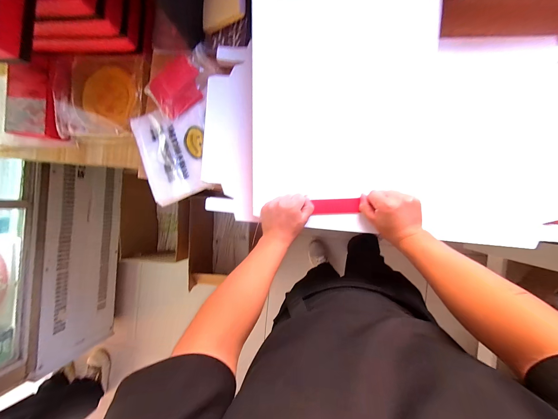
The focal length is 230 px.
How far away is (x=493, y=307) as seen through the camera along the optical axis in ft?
0.891

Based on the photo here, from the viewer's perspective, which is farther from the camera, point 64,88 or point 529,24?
point 64,88

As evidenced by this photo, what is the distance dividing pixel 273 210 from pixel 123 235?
3.367ft

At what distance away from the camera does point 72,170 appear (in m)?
1.036

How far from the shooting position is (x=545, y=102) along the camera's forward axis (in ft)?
1.379

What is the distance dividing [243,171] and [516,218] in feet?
1.714

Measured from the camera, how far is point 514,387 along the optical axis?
0.694ft

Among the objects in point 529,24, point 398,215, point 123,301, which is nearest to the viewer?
point 398,215

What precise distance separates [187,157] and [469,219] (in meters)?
0.613

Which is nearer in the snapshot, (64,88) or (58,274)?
(64,88)

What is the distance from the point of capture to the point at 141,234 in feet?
3.920

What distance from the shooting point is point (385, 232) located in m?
0.398

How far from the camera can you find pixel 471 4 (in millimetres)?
431

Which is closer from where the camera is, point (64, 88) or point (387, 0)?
point (387, 0)

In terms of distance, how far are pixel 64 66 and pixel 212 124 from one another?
1.305 feet

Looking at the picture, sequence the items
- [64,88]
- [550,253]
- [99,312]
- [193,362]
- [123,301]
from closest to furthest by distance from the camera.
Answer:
[193,362]
[64,88]
[550,253]
[99,312]
[123,301]

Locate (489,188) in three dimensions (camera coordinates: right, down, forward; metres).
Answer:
(0.417, -0.041, 0.465)

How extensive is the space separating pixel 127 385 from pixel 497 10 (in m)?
0.823

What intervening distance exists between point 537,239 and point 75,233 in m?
1.541

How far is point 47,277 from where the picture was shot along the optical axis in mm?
980

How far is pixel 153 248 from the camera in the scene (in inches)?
49.23

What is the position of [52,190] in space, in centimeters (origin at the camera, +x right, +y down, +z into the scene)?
(-93.1, -7.7, 96.2)

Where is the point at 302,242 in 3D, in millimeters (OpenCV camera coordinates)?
(130, 178, 1281)
